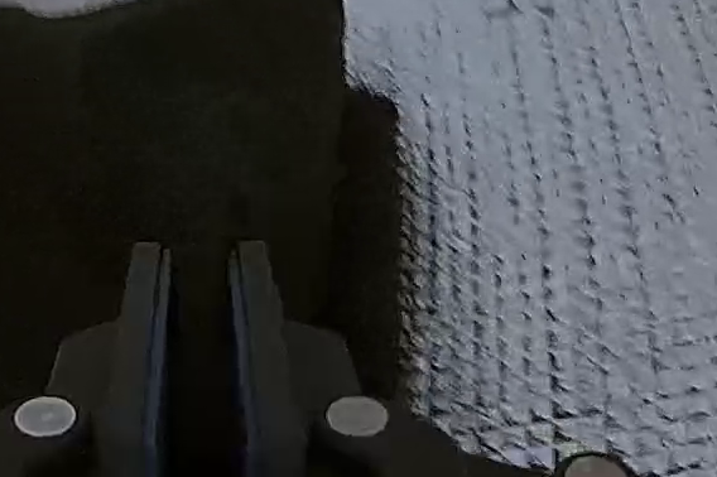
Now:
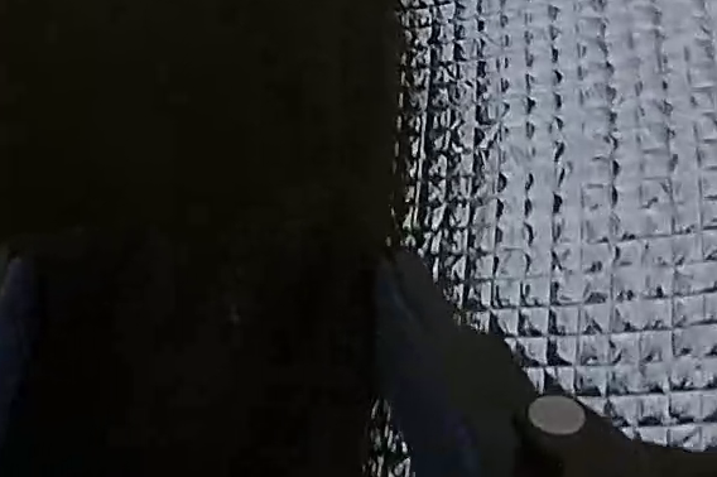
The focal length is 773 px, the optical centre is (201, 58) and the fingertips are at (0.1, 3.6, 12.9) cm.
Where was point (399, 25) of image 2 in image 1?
[395, 146]
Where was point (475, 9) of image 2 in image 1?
[462, 131]
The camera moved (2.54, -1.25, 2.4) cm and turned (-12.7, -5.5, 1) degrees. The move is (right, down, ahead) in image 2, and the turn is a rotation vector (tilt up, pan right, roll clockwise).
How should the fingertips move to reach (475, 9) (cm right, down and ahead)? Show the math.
Same point in image 1: (462, 131)
Lens distortion: small
Without the rotation = (462, 131) rotated by (12.7, 5.5, -1) degrees = (549, -47)
Disparity in x = 549 - 475 = 74 px
Pixels from centre = 549 - 201 = 348 px
Depth = (focal length · move right - pixels from centre · move ahead) / disparity = (773 · 2.54 - 348 · 2.4) / 74 = (1963.42 - 835.2) / 74 = 1128.22 / 74 = 15.2 cm
Right of the camera ≈ 5.6 cm
Down from the camera ≈ -1.0 cm
Offset = (right, down, depth) - fingertips = (5.6, -1.0, 15.2) - (0.1, 3.6, 12.9) = (5.5, -4.6, 2.3) cm
Between the fingers? no
